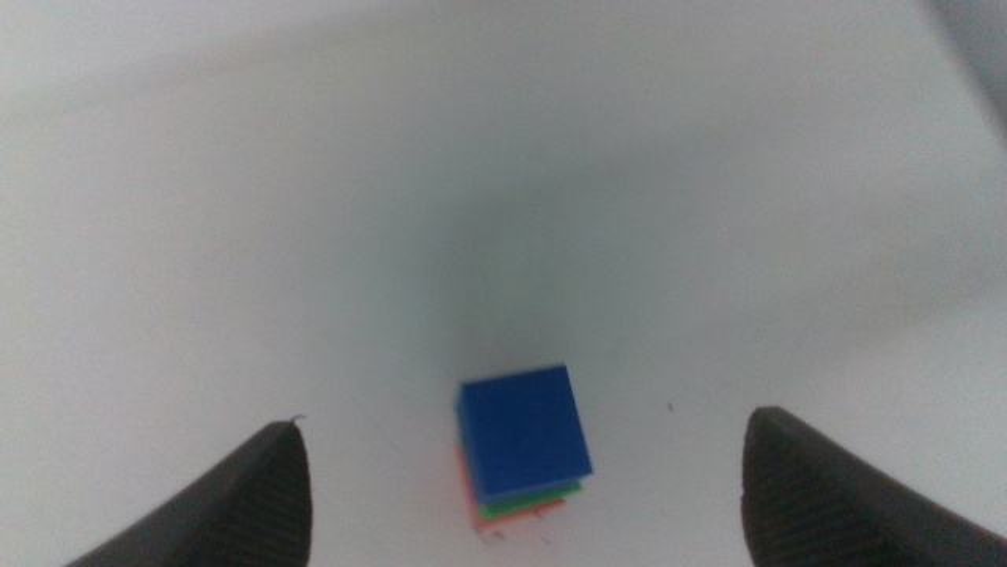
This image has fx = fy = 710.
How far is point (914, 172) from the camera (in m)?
0.565
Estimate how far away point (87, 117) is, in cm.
48.5
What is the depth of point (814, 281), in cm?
51.7
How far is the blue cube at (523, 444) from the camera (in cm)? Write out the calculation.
Physical size ~ 4.9 cm
Endpoints: (507, 377), (535, 490)
Size in the image = sqrt((535 - 507)**2 + (490 - 377)**2) = 116 px
Depth = focal length * physical size / size in the image = 710 * 4.9 / 116 = 30.0 cm
